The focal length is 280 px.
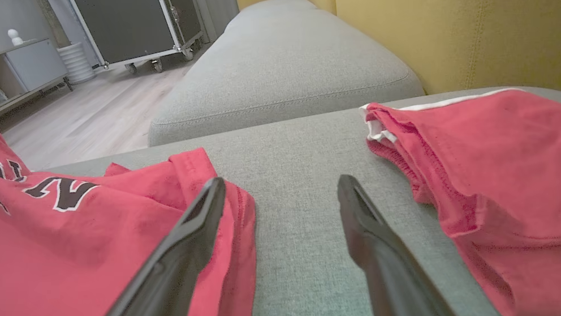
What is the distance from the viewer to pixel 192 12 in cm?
289.9

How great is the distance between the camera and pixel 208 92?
56.3 centimetres

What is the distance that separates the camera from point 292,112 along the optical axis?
510mm

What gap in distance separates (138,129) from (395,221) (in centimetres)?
152.3

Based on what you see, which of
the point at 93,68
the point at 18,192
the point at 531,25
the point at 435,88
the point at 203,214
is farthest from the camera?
the point at 93,68

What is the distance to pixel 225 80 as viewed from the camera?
585 millimetres

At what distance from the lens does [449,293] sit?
0.438 ft

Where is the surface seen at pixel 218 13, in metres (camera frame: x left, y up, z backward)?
(0.730, 1.701, -3.276)

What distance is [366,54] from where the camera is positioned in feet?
1.93

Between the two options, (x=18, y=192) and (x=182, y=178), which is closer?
(x=182, y=178)

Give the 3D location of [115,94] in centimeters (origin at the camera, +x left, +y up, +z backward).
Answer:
(130.0, 50.2, -217.1)

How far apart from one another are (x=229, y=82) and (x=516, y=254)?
0.54 metres

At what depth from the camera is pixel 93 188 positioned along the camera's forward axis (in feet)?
0.65

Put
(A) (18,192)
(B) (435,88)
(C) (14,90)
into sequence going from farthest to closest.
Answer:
(C) (14,90) > (B) (435,88) > (A) (18,192)

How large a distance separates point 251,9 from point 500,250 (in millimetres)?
2299

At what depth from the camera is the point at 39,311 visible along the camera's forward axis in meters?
0.15

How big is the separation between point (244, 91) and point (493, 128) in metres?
0.43

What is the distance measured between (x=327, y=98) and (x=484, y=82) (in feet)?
0.84

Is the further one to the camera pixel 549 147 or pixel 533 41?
pixel 533 41

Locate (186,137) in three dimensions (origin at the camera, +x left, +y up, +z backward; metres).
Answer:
(0.178, 0.038, -0.527)

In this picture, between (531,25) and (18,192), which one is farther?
(531,25)

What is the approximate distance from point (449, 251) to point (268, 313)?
0.10 meters

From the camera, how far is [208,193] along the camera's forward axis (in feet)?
0.32
